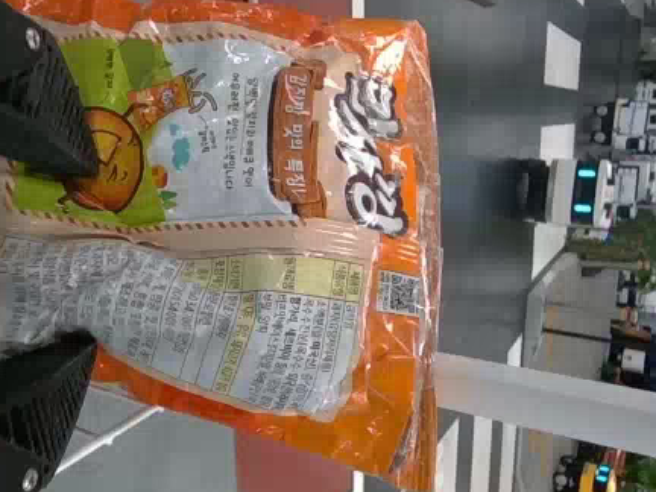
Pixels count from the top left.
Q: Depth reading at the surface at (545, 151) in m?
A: Roughly 5.33 m.
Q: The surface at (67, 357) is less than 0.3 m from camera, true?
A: Yes.
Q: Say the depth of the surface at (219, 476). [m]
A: Roughly 1.84 m.
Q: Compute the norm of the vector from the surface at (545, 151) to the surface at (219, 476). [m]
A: Roughly 4.43 m.
